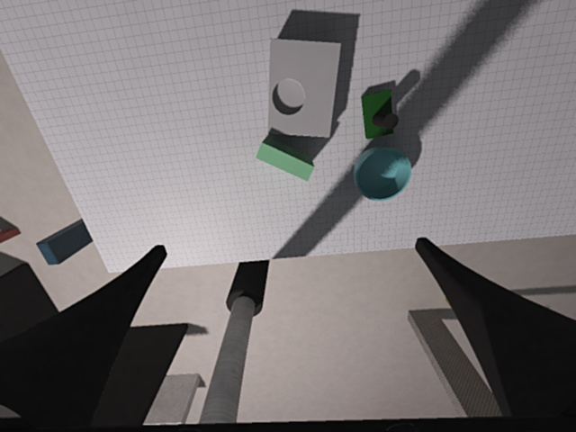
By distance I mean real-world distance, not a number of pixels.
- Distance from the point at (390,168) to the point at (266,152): 247mm
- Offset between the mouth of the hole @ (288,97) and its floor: 14mm
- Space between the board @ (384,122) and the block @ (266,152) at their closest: 105mm
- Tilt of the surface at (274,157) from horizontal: 0°
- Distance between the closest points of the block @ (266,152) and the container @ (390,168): 79mm
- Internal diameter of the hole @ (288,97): 51mm
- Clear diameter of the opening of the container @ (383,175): 90mm
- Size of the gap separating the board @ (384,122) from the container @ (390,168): 17mm
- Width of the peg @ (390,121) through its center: 23mm
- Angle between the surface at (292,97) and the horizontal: 0°
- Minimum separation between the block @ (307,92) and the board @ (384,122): 53mm
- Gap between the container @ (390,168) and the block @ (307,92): 72mm
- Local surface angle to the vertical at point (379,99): 90°
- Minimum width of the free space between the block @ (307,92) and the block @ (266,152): 12mm
